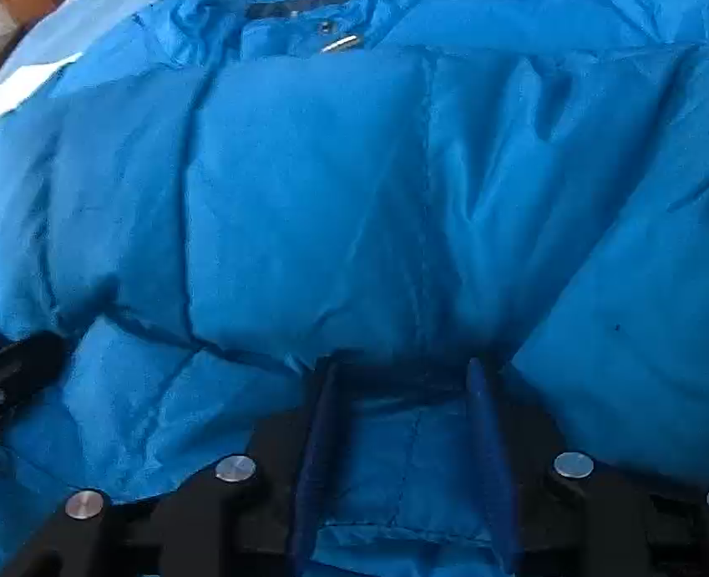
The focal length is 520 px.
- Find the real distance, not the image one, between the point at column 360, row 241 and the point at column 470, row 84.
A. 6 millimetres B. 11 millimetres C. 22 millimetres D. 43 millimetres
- D
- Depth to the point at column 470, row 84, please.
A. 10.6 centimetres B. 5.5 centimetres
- A
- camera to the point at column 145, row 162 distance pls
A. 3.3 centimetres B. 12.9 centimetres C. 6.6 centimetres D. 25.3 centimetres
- B
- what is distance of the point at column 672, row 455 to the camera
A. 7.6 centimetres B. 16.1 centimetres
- A
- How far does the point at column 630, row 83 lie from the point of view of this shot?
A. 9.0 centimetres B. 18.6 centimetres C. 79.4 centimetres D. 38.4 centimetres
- A
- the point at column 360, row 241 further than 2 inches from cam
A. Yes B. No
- A
